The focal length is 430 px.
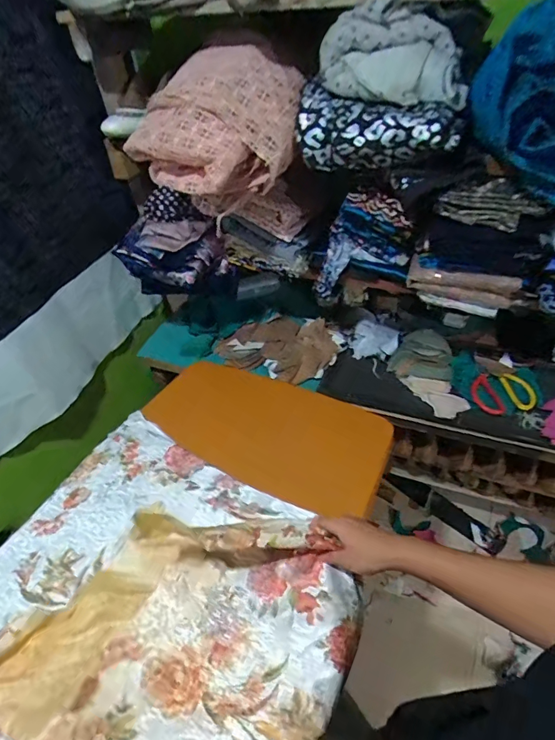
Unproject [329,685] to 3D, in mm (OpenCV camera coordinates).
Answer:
(59, 357, 489)

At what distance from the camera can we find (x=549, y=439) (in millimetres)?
862

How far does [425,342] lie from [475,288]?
25.0 centimetres

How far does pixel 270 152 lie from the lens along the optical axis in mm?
707

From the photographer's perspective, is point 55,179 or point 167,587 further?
point 55,179

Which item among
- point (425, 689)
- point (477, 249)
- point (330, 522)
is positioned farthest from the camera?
point (425, 689)

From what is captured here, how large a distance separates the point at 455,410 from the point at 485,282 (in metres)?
0.295

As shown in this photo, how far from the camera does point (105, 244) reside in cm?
107.7

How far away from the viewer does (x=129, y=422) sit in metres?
0.853

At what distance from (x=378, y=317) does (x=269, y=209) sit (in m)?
0.457

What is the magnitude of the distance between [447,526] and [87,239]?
1332 mm

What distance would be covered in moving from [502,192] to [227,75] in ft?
1.595

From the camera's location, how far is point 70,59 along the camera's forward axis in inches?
33.31

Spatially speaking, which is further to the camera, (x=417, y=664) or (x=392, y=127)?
(x=417, y=664)

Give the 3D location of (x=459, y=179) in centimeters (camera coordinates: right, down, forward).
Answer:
(28.8, -30.3, 68.7)

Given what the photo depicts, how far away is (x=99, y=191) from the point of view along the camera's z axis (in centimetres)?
102.4

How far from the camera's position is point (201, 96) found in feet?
2.305

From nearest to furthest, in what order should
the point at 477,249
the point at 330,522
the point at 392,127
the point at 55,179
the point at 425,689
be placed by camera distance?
the point at 330,522
the point at 392,127
the point at 477,249
the point at 55,179
the point at 425,689

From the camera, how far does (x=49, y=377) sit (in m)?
1.014

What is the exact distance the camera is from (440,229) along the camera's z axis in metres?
0.745

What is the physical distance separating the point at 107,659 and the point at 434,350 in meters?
0.846

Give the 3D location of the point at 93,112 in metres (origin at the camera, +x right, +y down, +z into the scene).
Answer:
(-0.398, -0.558, 0.935)

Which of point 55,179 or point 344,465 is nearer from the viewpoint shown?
point 344,465
